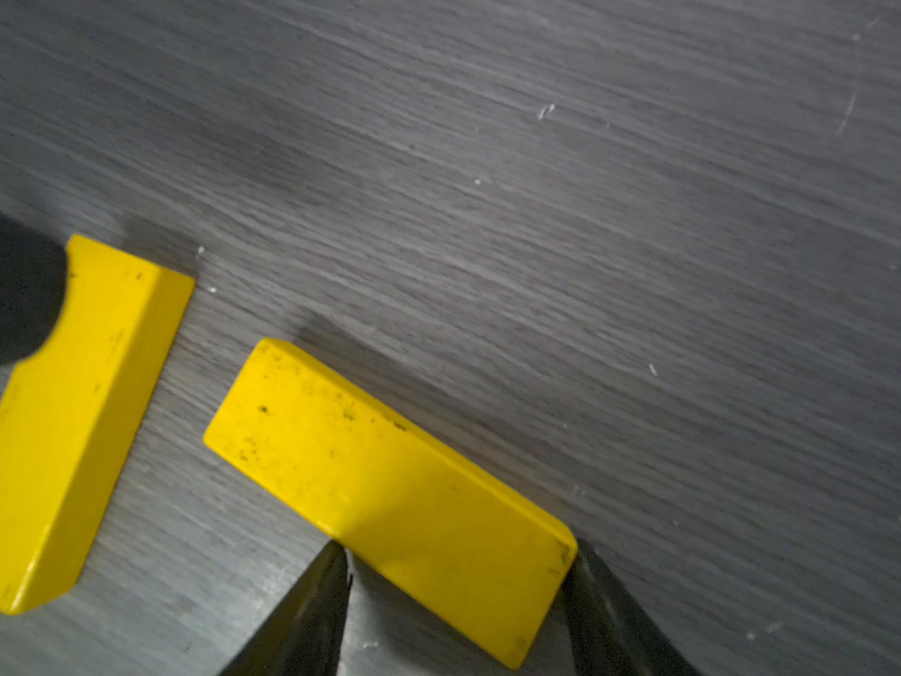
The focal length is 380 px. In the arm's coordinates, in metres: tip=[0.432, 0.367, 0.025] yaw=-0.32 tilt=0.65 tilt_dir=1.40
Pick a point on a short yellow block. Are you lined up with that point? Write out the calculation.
Short yellow block: pixel (386, 492)
Going straight down, the gripper lands at: (467, 556)
Offset right in the image ≈ -0.018 m
Offset up in the image ≈ 0.016 m
Image right, in the arm's axes = (cos(yaw), sin(yaw)) = (cos(-0.32), sin(-0.32)) = (0.949, -0.315)
Image up, in the arm's axes = (-sin(yaw), cos(yaw)) = (0.315, 0.949)
Move = offset right × image right + offset up × image up = -0.018 × (0.949, -0.315) + 0.016 × (0.315, 0.949) = (-0.012, 0.021) m
Target = tip + move = (0.432, 0.367) + (-0.012, 0.021) = (0.420, 0.388) m
Length of the move = √((-0.012)² + 0.021²) = 0.024 m
Lined up (within 0.02 m)? 0.024 ≥ 0.02, so no
